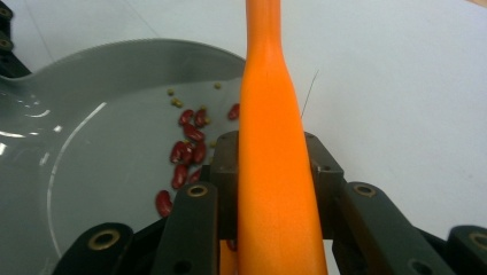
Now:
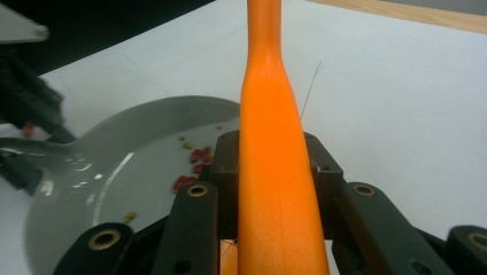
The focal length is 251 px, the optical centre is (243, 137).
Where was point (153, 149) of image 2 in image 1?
[132, 102]
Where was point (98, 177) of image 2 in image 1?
[57, 129]
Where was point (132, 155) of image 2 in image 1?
[104, 106]
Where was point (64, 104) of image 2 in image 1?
[15, 24]
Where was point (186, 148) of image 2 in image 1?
[175, 106]
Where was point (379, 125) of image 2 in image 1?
[408, 111]
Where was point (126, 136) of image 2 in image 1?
[99, 81]
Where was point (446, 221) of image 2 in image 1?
hidden
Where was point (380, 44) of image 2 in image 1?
[414, 15]
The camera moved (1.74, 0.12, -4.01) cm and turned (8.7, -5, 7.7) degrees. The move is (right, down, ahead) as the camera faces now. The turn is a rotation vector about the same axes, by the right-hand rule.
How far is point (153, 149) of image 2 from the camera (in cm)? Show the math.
Match in image 1: (132, 102)
Lens distortion: small
Without the rotation = (132, 102) rotated by (-8.7, 5, -7.7) degrees = (157, 154)
Disparity in y = 154 - 149 = 5 px, too small to triangulate
Depth by eye ≈ 23.4 cm
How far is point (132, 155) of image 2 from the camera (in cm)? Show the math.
Match in image 1: (104, 106)
Lens distortion: small
Without the rotation = (104, 106) rotated by (-8.7, 5, -7.7) degrees = (131, 161)
Disparity in y = 161 - 155 = 6 px, too small to triangulate
Depth by eye ≈ 23.4 cm
